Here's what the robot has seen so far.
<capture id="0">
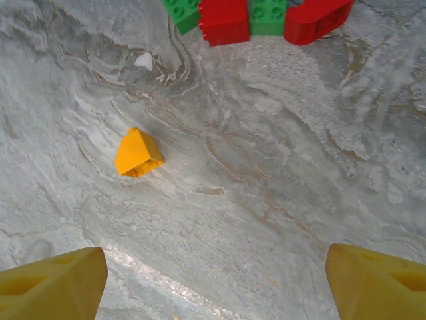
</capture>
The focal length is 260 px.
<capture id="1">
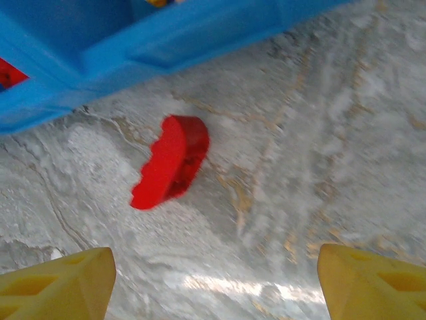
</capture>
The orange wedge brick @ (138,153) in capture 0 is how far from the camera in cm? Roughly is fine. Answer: Its depth is about 22 cm.
